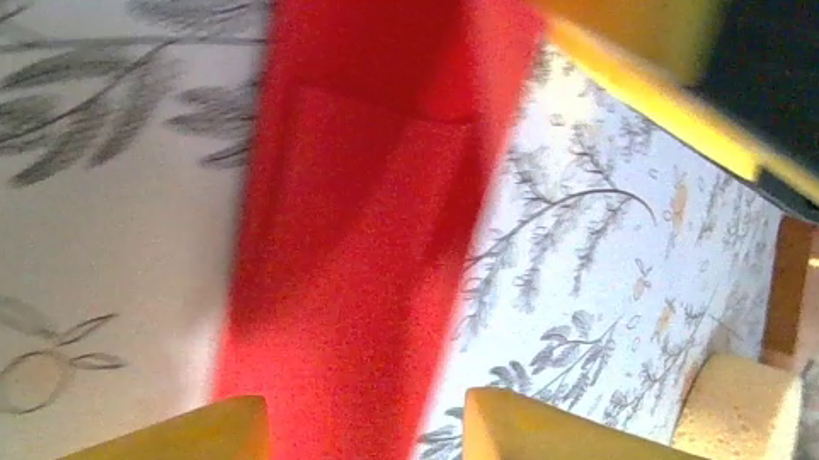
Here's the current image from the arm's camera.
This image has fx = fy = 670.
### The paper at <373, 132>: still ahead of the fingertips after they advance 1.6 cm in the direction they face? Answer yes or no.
yes

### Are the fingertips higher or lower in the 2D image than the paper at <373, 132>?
lower

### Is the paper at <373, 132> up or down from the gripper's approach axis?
up

